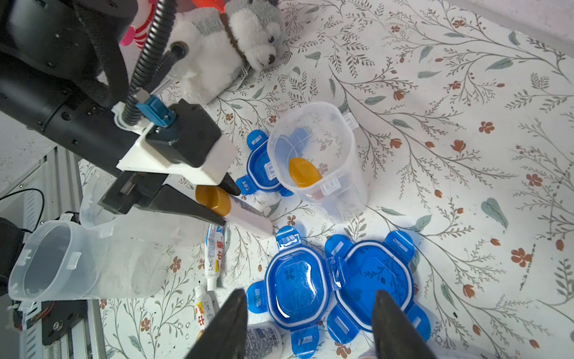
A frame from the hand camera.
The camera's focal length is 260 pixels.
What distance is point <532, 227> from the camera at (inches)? Estimated at 10.0 inches.
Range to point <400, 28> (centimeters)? 40.5 centimeters.
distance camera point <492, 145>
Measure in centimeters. 29.2 centimeters, roughly.
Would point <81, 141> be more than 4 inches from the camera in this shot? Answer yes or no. yes
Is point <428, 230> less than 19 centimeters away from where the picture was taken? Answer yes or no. no
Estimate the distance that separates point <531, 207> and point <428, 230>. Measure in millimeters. The distance is about 107 millimeters.
